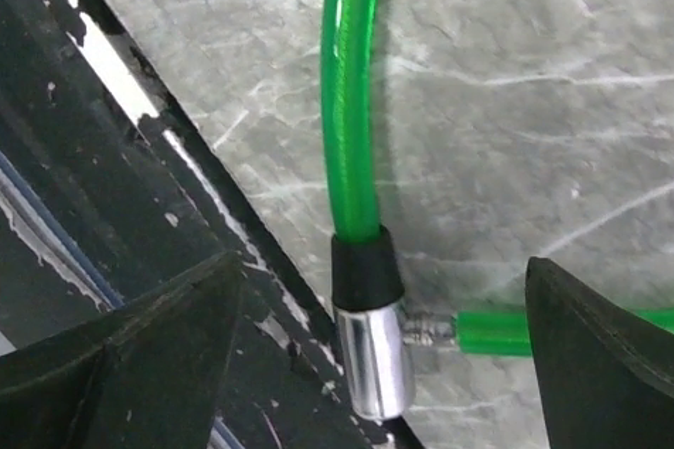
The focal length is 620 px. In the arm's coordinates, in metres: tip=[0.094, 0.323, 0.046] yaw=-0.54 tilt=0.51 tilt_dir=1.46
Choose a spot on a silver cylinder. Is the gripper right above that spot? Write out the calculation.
Silver cylinder: pixel (377, 364)
Going straight down, the gripper lands at: (412, 208)
Offset right in the image ≈ -0.005 m
Offset up in the image ≈ -0.042 m
Image right, in the arm's axes = (cos(yaw), sin(yaw)) = (cos(-0.54), sin(-0.54)) = (0.858, -0.514)
Image up, in the arm's axes = (-sin(yaw), cos(yaw)) = (0.514, 0.858)
Move = offset right × image right + offset up × image up = -0.005 × (0.858, -0.514) + (-0.042) × (0.514, 0.858) = (-0.026, -0.033) m
New position = tip + move = (0.094, 0.323) + (-0.026, -0.033) = (0.068, 0.290) m
Length of the move = √((-0.026)² + (-0.033)²) = 0.042 m
Lined up (within 0.02 m)? 0.042 ≥ 0.02, so no
